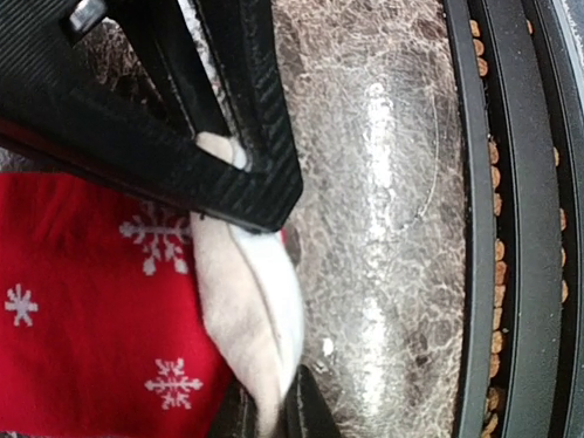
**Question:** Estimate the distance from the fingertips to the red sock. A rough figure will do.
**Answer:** 0.06 meters

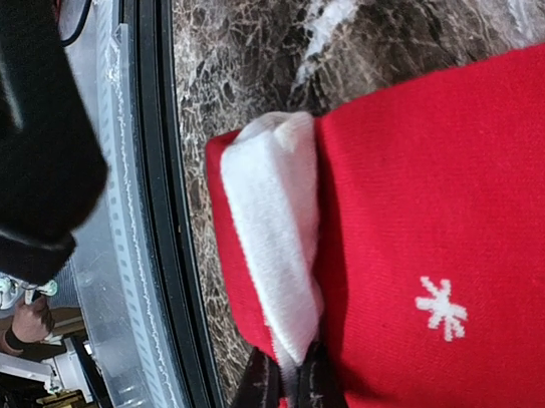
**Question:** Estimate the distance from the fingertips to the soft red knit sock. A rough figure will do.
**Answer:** 0.05 meters

